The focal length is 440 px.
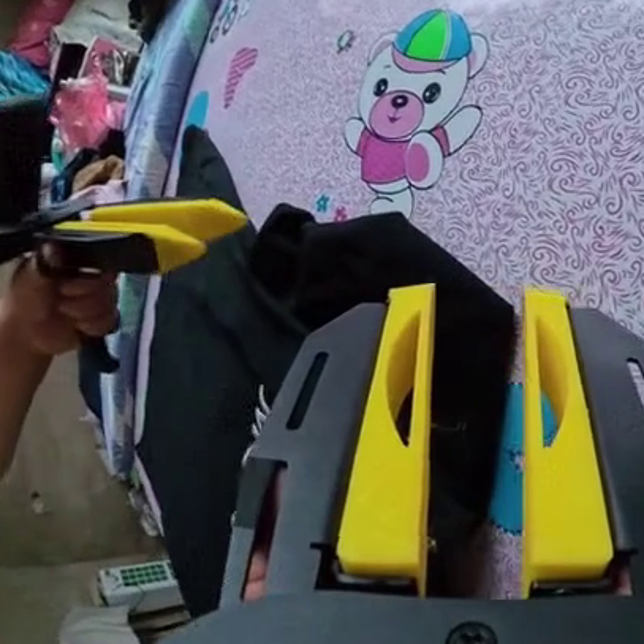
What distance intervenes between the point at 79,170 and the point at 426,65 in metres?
1.196

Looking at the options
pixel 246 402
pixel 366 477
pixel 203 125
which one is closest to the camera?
pixel 366 477

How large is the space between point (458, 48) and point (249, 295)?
10.64 inches

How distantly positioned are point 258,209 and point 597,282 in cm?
35.9

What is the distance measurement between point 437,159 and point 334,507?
23.6cm

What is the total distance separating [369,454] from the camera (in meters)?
0.077

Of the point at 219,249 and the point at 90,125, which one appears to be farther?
the point at 90,125

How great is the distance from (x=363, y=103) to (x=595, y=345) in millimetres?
299

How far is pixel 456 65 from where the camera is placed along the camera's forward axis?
0.246 metres

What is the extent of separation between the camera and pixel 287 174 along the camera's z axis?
415 millimetres

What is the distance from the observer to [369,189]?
1.016 ft

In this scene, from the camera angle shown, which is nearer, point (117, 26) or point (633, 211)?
point (633, 211)

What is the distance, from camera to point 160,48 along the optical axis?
3.106ft

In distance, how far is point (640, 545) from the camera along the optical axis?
0.050 metres

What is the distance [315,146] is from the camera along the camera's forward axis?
1.232 feet

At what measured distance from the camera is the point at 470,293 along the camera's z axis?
210 mm

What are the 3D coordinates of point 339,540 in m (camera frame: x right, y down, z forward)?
(0.001, 0.034, 0.066)

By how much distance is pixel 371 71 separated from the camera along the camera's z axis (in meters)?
0.319

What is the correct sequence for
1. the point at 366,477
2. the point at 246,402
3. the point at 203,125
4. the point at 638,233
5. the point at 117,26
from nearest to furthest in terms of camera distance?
the point at 366,477
the point at 638,233
the point at 246,402
the point at 203,125
the point at 117,26

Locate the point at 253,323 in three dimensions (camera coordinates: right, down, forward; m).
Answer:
(-0.061, 0.001, 0.405)

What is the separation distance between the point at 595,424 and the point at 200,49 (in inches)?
37.38

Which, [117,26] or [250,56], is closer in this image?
[250,56]

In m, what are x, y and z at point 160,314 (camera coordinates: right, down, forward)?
(-0.263, -0.011, 0.721)
